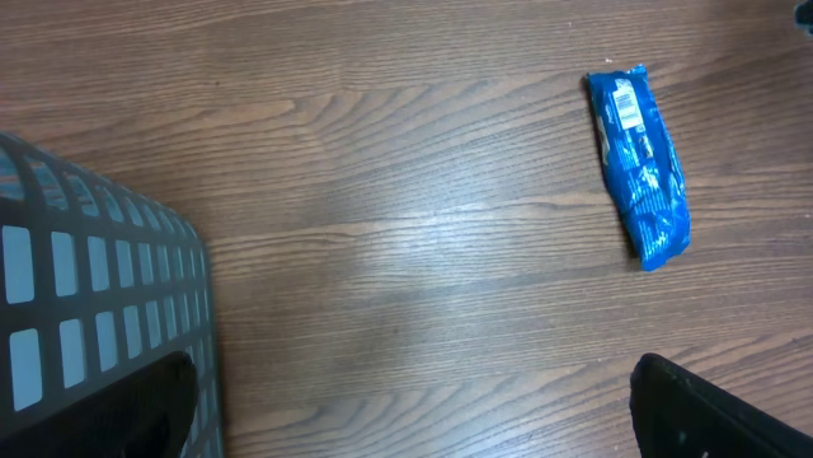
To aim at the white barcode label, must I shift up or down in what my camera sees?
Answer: up
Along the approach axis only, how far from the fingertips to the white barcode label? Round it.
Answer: 33 centimetres
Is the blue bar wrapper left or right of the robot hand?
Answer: right
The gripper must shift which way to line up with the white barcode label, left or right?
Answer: right
